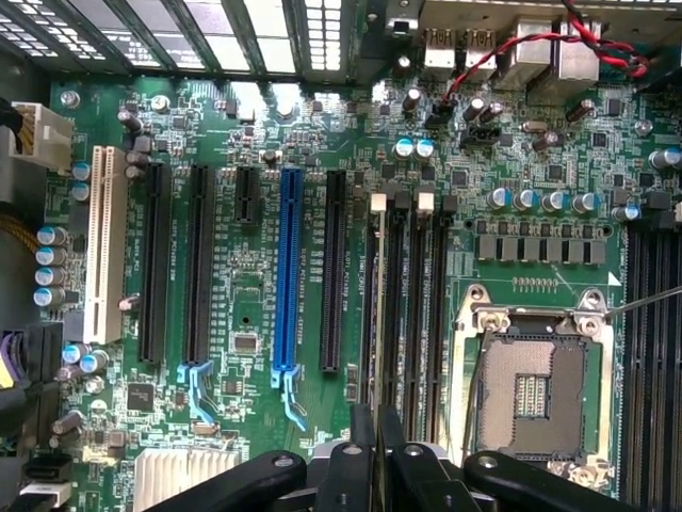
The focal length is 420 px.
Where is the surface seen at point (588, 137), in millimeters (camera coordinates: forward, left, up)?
(199, -119, 59)

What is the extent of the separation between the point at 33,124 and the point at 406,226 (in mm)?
163

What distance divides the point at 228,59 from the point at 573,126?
16.3 centimetres

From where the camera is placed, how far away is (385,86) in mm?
198

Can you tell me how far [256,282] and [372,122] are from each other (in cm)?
9.3

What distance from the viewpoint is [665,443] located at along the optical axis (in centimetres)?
19.7

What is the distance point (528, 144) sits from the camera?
199 mm

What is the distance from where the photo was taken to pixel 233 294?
196mm

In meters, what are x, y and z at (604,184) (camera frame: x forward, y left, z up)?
(0.199, -0.127, 0.037)

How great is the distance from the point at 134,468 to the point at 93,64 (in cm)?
18.6

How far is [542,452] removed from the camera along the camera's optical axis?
0.20 m

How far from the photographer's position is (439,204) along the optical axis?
19.7 centimetres

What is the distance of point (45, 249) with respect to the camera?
0.607 ft

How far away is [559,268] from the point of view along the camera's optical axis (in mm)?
198

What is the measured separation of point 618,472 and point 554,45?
0.20m

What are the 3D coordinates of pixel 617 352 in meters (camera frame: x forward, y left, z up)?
(0.198, -0.132, -0.044)

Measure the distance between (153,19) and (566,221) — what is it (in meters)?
0.20

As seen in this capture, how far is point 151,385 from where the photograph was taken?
7.62 inches
